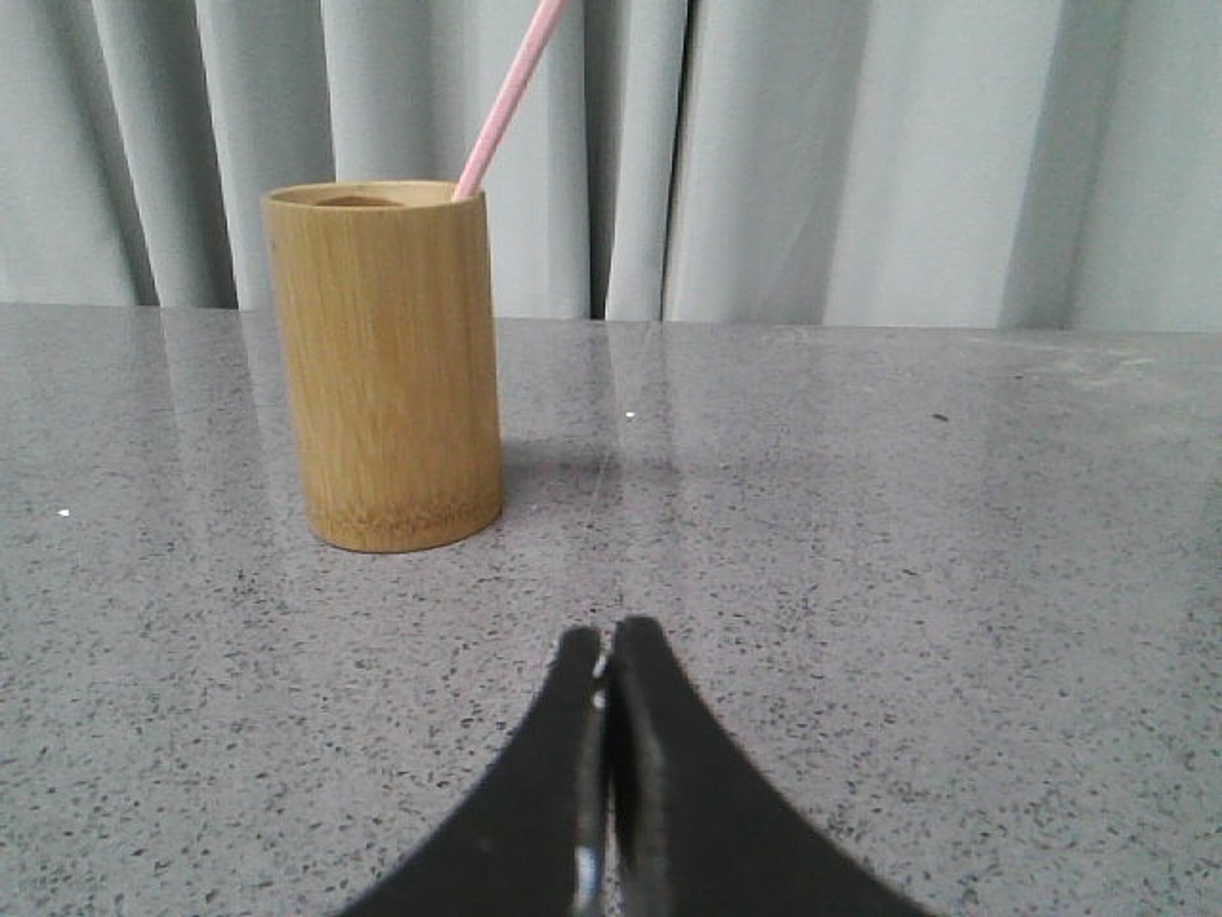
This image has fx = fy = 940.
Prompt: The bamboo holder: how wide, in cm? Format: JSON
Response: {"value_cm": 7.3}

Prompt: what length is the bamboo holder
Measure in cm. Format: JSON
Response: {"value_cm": 14.8}

